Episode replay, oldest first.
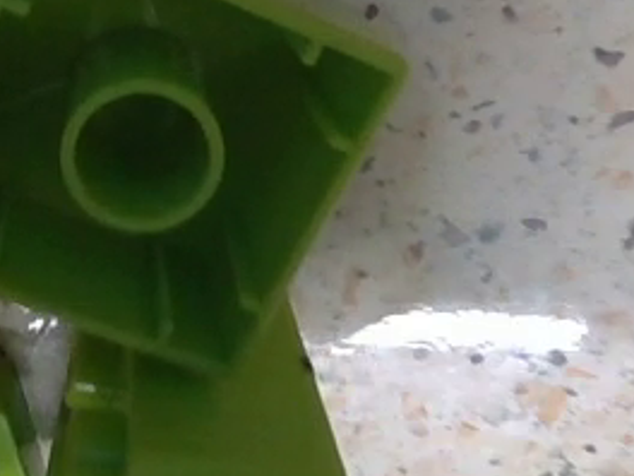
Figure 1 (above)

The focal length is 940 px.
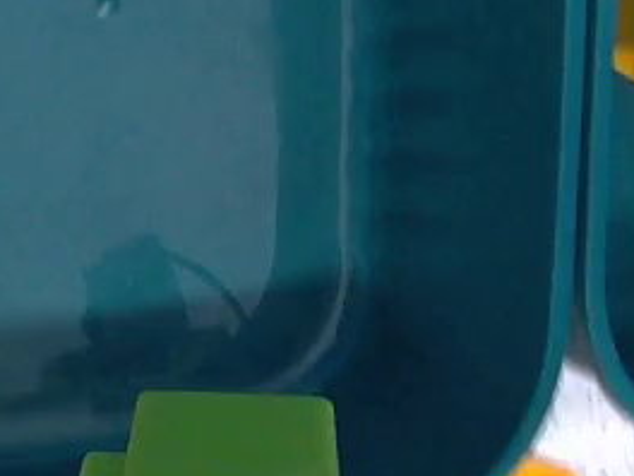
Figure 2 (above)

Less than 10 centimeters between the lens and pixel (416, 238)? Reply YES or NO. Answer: NO
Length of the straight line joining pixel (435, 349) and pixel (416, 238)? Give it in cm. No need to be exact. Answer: 3 centimeters
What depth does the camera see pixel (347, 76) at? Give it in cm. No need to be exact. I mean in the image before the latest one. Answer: 8 centimeters
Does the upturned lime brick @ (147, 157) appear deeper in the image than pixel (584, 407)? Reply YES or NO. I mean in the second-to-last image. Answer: NO
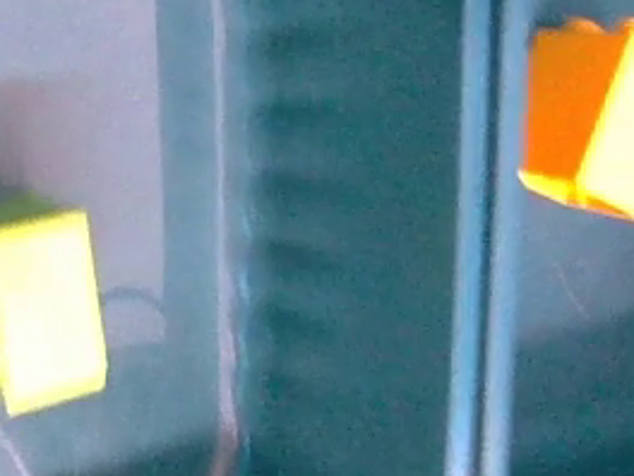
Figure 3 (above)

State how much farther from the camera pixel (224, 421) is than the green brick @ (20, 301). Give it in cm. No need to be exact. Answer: 7 centimeters
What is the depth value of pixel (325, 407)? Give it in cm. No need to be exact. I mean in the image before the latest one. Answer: 9 centimeters
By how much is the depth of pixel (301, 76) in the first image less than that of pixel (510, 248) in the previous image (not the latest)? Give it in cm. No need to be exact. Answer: 14 centimeters
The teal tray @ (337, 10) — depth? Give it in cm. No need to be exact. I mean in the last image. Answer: 19 centimeters
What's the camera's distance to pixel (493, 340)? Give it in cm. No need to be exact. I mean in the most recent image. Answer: 18 centimeters
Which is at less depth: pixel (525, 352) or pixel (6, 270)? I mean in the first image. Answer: pixel (6, 270)
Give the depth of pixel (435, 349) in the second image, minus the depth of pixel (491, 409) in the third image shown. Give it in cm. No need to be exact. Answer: 6 centimeters
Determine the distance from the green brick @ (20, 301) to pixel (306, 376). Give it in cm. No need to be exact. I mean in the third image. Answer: 7 centimeters
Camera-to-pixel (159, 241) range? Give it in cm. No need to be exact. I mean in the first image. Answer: 9 centimeters
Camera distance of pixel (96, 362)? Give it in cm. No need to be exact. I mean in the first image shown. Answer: 9 centimeters
